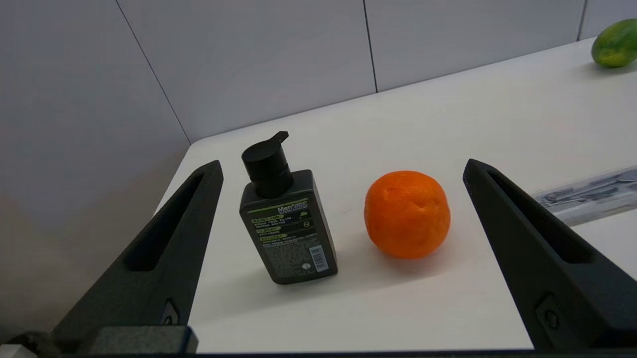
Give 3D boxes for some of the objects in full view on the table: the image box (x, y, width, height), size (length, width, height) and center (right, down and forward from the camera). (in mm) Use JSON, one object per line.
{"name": "orange fruit", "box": [364, 171, 86, 88], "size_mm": [70, 49, 75], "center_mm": [79, 41, 284]}

